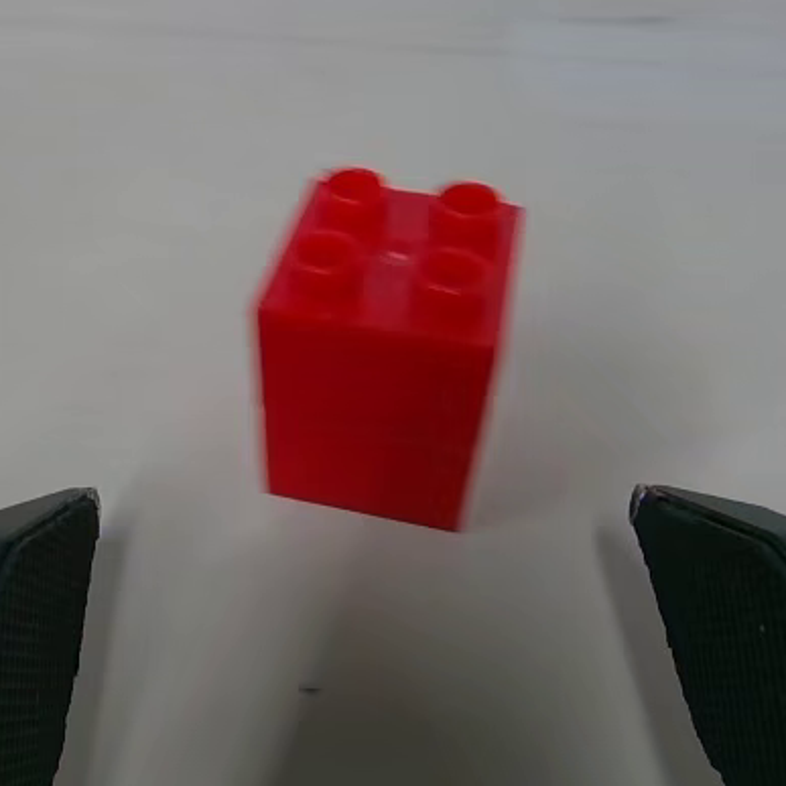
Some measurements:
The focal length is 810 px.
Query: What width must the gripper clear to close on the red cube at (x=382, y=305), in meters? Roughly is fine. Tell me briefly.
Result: The red cube at (x=382, y=305) is approximately 0.03 meters in width.
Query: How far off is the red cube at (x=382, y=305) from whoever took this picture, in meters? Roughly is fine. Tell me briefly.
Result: From the lens, the red cube at (x=382, y=305) is about 0.09 meters away.
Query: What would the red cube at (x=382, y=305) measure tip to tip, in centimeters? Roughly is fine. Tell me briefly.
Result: End to end, the red cube at (x=382, y=305) spans about 4 centimeters.
